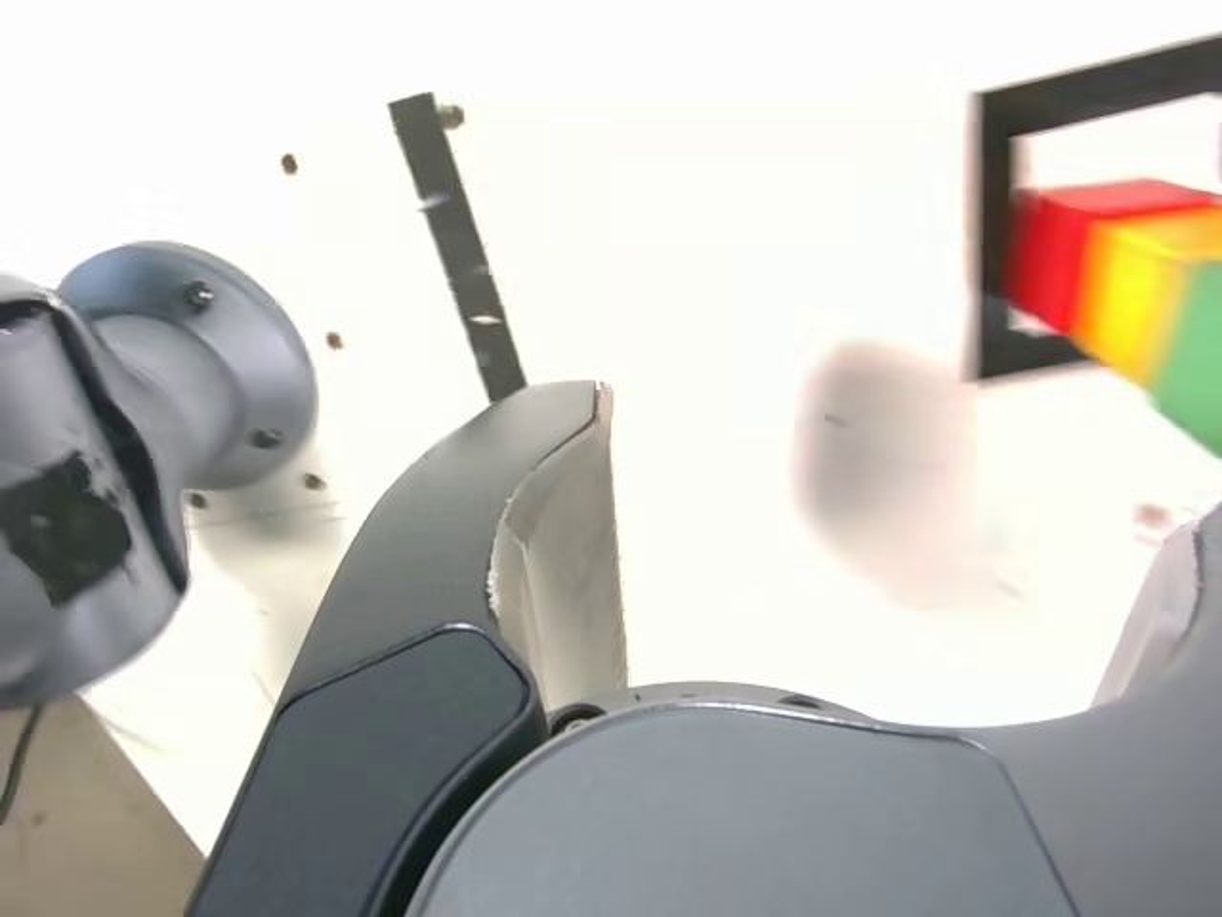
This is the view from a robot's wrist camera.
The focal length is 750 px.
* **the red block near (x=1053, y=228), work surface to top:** 3.5 cm
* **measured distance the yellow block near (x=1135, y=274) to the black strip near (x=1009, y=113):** 7.4 cm
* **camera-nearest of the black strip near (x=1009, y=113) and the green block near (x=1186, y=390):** The green block
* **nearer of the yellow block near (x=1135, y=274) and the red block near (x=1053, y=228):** The yellow block
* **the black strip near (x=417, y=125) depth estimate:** 25.7 cm
